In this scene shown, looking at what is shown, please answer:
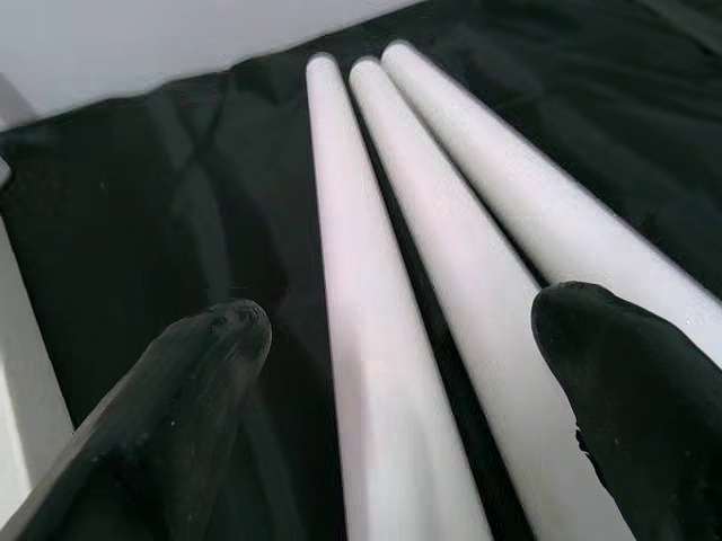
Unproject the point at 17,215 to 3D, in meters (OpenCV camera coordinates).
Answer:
(-0.284, -0.039, 0.377)

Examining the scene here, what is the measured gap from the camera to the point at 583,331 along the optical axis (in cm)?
8.4

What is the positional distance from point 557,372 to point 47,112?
1.672 ft

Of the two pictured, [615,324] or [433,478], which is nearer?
[615,324]

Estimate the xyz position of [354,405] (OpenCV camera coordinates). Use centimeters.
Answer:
(-0.2, 4.7, 15.3)

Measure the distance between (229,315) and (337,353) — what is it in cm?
9.4

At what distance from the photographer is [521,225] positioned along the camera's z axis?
20.6 cm

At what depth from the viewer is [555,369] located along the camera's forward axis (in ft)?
0.315

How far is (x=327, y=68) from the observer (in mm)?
367

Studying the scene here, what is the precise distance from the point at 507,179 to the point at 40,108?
445 millimetres

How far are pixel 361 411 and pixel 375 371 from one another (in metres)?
0.015

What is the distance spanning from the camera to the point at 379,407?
147 mm

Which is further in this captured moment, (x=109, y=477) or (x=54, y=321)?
(x=54, y=321)

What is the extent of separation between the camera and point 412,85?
12.12 inches

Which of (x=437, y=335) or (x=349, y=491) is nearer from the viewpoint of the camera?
(x=349, y=491)

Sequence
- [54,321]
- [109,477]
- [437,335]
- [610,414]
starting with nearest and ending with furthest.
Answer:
[109,477], [610,414], [437,335], [54,321]

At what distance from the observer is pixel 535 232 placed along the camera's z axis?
0.199 meters

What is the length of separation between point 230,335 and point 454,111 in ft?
0.752

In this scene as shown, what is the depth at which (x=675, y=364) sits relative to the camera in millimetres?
64

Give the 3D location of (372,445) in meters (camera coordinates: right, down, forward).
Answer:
(0.004, 0.056, 0.140)

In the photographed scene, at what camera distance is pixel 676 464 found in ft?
0.201

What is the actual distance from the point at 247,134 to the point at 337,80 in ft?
0.287

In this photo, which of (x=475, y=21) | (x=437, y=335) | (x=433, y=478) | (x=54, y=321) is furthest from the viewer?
(x=475, y=21)
